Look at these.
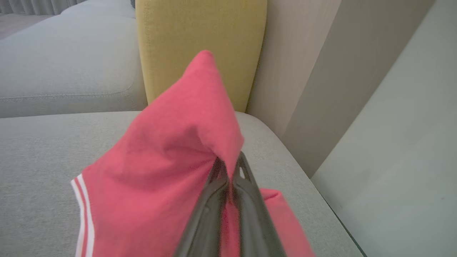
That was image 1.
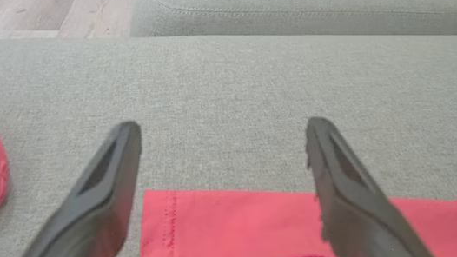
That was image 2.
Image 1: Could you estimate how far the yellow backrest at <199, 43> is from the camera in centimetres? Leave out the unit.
40.1
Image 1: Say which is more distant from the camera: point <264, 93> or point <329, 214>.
point <264, 93>
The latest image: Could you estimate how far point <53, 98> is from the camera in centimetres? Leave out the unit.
33.9
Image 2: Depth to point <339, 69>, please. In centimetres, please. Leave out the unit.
39.4
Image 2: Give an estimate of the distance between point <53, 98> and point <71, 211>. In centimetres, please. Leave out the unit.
28.9
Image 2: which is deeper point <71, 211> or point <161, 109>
point <161, 109>
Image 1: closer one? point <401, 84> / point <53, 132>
point <53, 132>
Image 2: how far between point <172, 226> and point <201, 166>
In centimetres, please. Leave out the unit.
6.0
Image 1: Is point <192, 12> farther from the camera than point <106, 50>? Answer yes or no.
No.
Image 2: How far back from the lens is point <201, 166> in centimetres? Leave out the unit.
28.2
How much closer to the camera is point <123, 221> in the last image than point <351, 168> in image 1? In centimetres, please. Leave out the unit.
48.0
